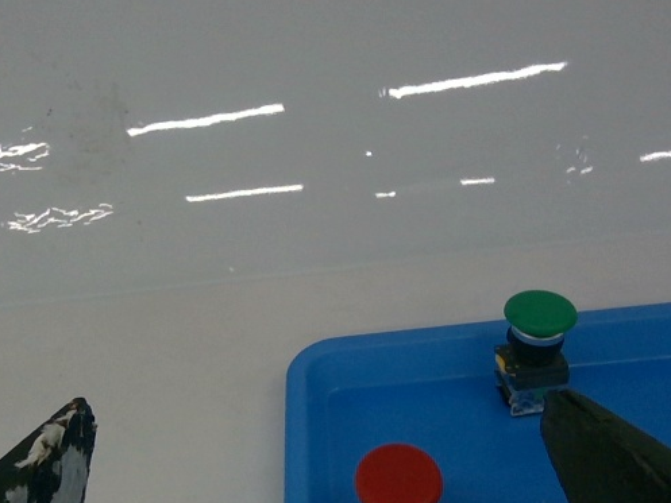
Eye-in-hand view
The gripper needs to line up with the shallow blue tray; what side-to-side move does that take (millimetres)? Number only. Use signs: + is right.
=> +55
How far forward, along the gripper's axis, is the shallow blue tray from the tips of the jaws (millimetres)? Number only.
=> 214
how much distance between gripper fingers and the green button located at [542, 313]
I need it in millimetres. Number only.
=> 254
Where is the red button located at [398, 478] vertically relative to where my hand is pointing, in the wrist camera image (millimetres)? Number only. Count down as positive.
=> +123
am i left of the red button located at [398, 478]
=> yes
